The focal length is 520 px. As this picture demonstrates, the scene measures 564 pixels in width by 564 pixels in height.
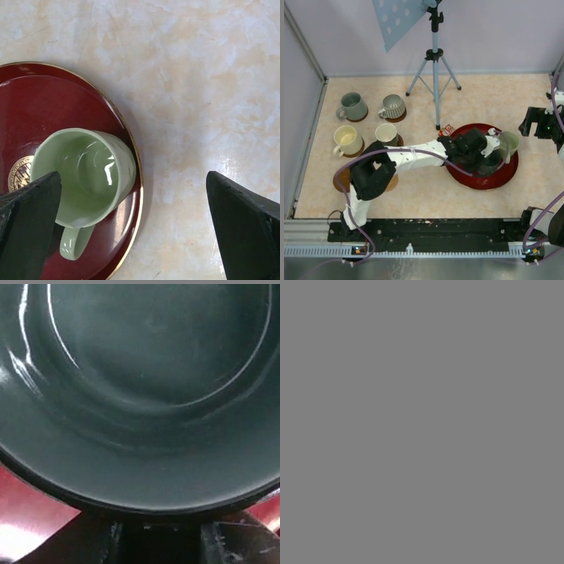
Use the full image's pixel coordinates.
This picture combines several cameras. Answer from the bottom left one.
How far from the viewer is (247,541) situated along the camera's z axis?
8.9 centimetres

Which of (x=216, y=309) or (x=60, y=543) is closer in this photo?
(x=60, y=543)

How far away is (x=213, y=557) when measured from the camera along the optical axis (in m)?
0.09

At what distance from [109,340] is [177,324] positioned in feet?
0.06

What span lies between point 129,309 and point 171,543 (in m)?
0.06

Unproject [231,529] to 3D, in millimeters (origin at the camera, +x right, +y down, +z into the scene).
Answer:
(17, 20, 96)

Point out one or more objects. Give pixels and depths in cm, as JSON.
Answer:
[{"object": "dark teal mug", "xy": [158, 299], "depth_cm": 12.9}]

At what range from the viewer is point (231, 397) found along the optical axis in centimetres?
12.8

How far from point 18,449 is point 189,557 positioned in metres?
0.04

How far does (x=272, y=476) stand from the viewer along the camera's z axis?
9.8cm

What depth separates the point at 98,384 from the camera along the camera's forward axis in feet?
0.43

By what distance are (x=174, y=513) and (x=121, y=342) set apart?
0.167ft

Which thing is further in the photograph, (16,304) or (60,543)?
(16,304)

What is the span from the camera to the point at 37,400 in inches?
4.62

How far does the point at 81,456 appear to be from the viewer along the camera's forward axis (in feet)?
0.36

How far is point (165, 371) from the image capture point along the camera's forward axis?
132 millimetres

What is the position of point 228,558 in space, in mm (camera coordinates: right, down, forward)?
(14, 21, 81)

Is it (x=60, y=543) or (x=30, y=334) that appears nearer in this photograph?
(x=60, y=543)
